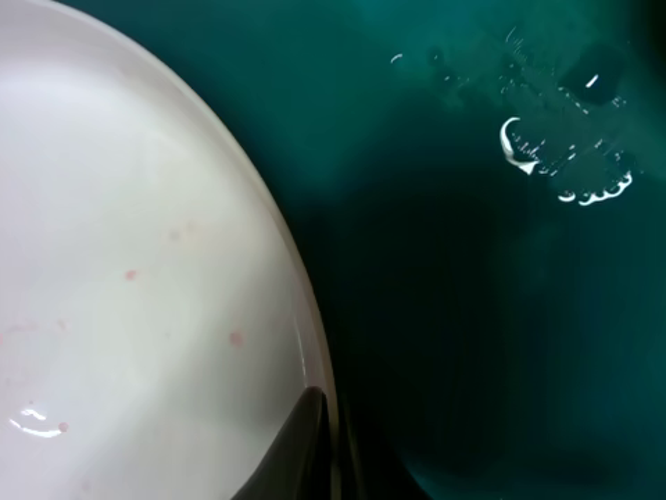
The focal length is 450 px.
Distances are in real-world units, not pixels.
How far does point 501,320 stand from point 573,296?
0.014 m

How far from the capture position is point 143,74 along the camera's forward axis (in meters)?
0.108

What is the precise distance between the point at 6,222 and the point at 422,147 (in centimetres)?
11.3

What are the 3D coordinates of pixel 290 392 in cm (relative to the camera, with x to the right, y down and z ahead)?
(-1.0, 3.3, 10.6)

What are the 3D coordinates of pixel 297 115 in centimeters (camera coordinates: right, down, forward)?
(-0.8, -3.0, 10.1)

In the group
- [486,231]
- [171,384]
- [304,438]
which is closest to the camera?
[304,438]

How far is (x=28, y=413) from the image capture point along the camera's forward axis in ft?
0.420

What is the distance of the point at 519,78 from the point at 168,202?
0.083 m

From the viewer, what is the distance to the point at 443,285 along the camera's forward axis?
95mm

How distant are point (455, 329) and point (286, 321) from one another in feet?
0.124

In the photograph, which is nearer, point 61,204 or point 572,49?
point 572,49

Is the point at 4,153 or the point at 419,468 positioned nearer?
the point at 419,468

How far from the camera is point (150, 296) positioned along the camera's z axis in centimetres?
11.3

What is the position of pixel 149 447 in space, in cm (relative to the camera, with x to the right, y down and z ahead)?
(-4.8, 5.2, 11.8)

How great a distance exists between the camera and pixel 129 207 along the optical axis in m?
0.112

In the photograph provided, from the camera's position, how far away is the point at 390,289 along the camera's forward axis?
0.098m

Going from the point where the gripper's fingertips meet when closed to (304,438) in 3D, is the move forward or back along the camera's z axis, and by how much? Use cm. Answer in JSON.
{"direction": "back", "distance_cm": 2.5}

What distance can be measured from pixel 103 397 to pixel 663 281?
0.439 ft

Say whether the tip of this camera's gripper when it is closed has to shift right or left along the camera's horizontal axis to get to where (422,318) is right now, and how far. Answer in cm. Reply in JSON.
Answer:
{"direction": "right", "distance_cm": 2.0}

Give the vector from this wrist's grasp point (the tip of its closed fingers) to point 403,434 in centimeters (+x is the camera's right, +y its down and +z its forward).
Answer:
(1.6, 0.6, 0.5)

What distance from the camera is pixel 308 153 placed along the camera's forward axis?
10.1cm

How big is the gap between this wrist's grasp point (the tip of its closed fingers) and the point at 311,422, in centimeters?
2.0

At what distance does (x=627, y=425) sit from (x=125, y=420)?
0.118m

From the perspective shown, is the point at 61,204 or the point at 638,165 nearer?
the point at 638,165

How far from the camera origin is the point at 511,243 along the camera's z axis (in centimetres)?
9.1

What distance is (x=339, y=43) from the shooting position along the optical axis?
9.7 cm

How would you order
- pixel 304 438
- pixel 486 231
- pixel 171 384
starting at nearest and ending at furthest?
1. pixel 304 438
2. pixel 486 231
3. pixel 171 384
